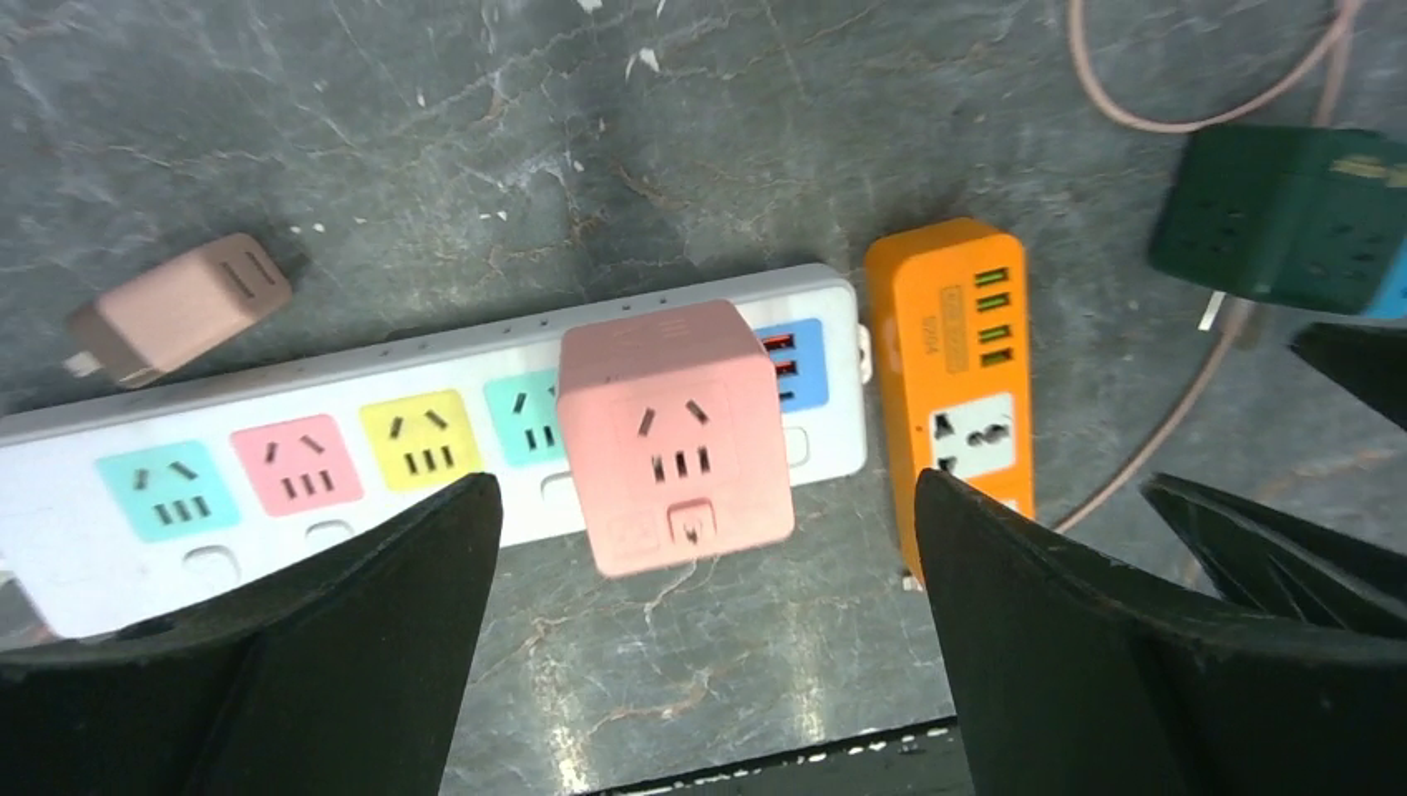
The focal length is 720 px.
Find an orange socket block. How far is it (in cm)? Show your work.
Position in the image: (944, 269)
Edge pixels: (883, 403), (1030, 387)
Apparent span = sqrt((1030 - 883)^2 + (403 - 387)^2) = 148 px
Actual span ≈ 5.5 cm
Distance from the camera = focal length * actual span / apparent span = 720 * 5.5 / 148 = 26.8 cm
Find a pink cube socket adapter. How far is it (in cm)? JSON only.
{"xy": [666, 373], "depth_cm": 18.6}
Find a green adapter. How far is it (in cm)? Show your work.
Position in the image: (1281, 224)
Edge pixels: (1276, 303), (1285, 129)
Apparent span = sqrt((1285 - 1276)^2 + (303 - 129)^2) = 174 px
Actual span ≈ 5.8 cm
Distance from the camera = focal length * actual span / apparent span = 720 * 5.8 / 174 = 24.0 cm
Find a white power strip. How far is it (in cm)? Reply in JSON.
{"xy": [183, 485], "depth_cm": 23.7}
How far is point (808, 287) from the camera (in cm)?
24.5
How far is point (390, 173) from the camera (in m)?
0.238
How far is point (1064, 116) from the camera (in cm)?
26.6
